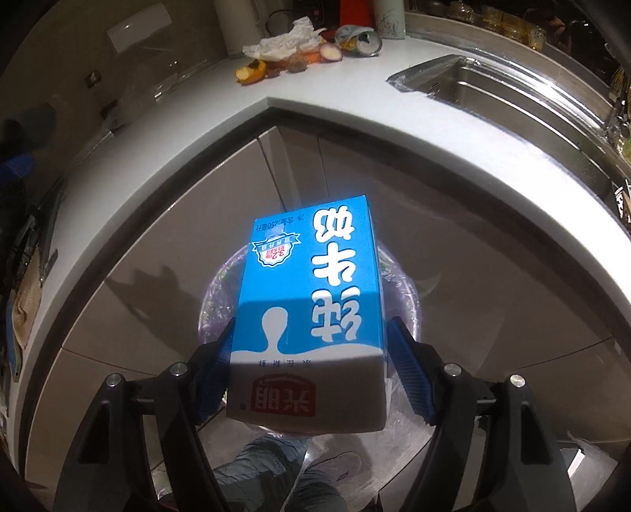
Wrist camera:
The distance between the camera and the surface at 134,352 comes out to 317mm.
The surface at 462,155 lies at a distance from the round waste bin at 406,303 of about 166mm.
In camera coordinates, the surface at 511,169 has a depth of 143mm.
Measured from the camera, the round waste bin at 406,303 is 256mm away.
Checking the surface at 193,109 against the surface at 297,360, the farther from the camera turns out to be the surface at 193,109.
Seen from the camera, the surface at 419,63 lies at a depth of 289mm.
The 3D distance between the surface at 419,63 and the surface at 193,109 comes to 394mm.
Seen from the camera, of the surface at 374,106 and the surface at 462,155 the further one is the surface at 374,106.
